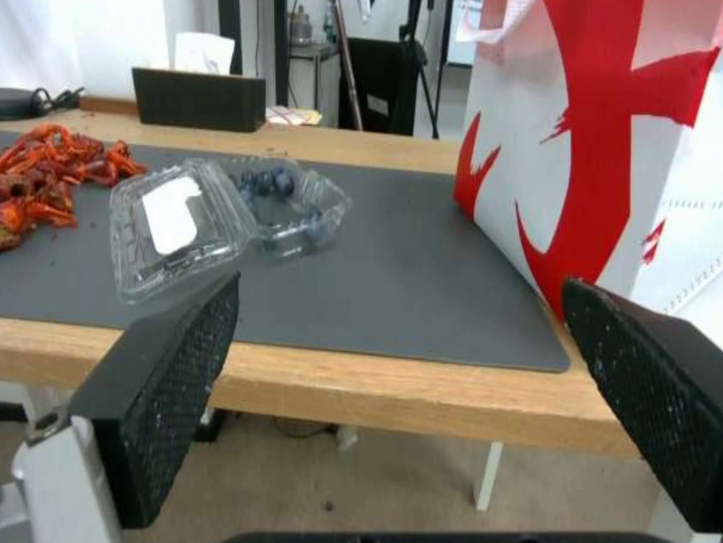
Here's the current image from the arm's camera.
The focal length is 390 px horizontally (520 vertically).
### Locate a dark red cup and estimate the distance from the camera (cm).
I can't find the dark red cup in this picture.

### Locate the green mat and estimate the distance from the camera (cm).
This photo doesn't show any green mat.

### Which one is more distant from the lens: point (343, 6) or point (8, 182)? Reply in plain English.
Depth comparison of point (343, 6) and point (8, 182): the farther is point (343, 6).

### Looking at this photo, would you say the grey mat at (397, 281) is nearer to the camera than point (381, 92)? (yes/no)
Yes

